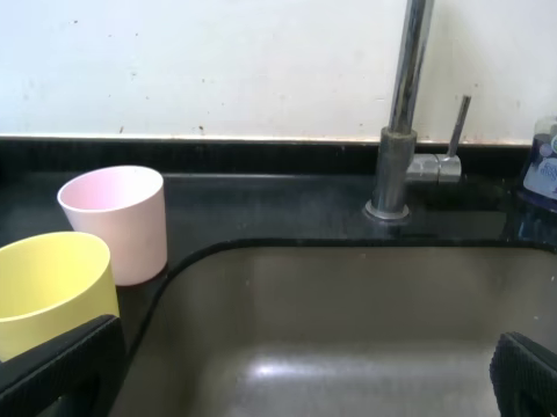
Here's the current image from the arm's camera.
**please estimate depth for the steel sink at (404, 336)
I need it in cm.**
44.5cm

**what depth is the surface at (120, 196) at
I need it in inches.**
13.3in

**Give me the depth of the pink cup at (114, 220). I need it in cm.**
29.2cm

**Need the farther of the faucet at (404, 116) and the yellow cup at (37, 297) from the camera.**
the faucet

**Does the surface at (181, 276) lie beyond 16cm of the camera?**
yes

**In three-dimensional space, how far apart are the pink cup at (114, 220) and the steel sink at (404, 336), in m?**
0.346m

